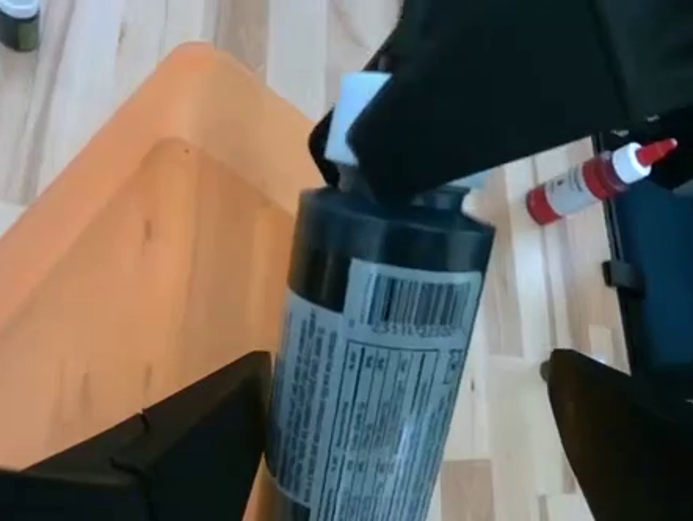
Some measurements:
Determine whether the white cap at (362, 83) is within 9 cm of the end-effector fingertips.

yes

